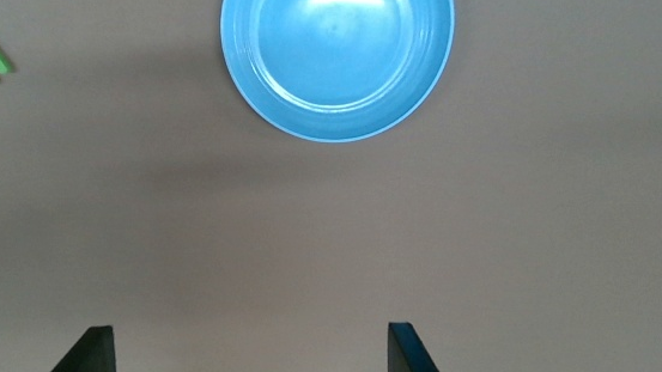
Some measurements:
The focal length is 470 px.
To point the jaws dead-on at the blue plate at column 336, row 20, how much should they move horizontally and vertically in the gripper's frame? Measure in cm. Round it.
Right 6 centimeters; up 16 centimeters
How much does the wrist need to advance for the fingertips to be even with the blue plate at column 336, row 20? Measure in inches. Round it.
10 inches
